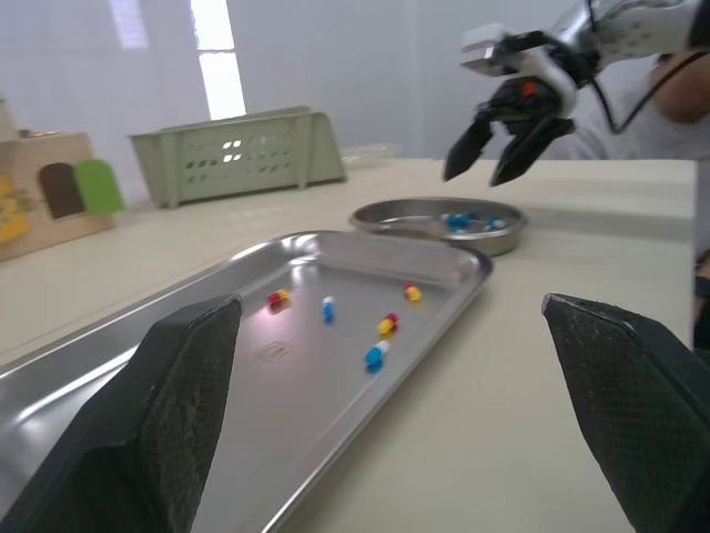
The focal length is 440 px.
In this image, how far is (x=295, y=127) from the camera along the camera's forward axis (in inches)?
27.09

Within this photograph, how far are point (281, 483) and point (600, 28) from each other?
16.99 inches

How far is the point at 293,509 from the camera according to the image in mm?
153

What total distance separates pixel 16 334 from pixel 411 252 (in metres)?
0.32

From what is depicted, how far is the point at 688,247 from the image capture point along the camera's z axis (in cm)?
35.7

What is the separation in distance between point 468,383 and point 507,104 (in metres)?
0.28

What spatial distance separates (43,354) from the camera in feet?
0.87

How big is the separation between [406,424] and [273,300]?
173 millimetres

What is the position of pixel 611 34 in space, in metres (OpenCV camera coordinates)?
(0.216, -0.202, 0.377)

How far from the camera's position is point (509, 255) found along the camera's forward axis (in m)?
0.37

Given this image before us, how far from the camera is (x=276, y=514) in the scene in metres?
0.15

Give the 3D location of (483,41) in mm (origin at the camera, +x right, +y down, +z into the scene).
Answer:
(99, -185, 357)

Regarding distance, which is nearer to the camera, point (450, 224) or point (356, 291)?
point (356, 291)

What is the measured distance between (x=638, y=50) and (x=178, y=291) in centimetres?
43.4

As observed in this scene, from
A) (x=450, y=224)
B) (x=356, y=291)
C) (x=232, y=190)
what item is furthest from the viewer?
(x=232, y=190)

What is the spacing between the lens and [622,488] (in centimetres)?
7.4

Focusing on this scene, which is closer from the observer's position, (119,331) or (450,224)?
(119,331)

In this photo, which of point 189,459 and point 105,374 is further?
point 105,374

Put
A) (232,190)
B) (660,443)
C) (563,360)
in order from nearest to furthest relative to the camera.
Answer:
(660,443), (563,360), (232,190)

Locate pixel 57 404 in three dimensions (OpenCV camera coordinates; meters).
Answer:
(-0.179, 0.081, 0.253)

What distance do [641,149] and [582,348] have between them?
957mm

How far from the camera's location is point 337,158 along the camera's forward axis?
0.72 m

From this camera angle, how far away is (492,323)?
0.913ft
